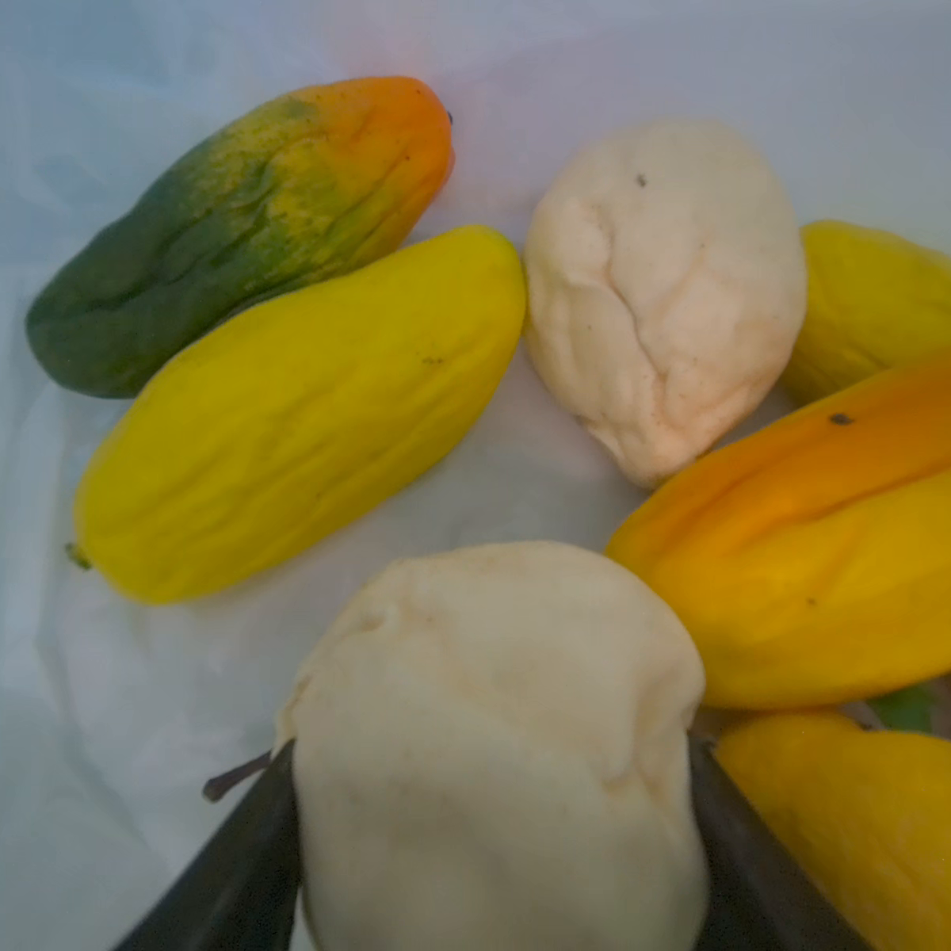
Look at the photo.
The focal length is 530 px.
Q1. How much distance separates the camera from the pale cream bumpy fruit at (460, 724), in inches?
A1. It's about 2.9 inches away.

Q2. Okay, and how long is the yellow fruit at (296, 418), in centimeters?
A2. Somewhere around 11.9 centimeters.

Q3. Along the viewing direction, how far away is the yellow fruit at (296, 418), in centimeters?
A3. The yellow fruit at (296, 418) sits about 11.4 centimeters away.

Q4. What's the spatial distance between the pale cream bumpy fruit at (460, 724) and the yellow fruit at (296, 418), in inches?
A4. The distance is about 2.7 inches.

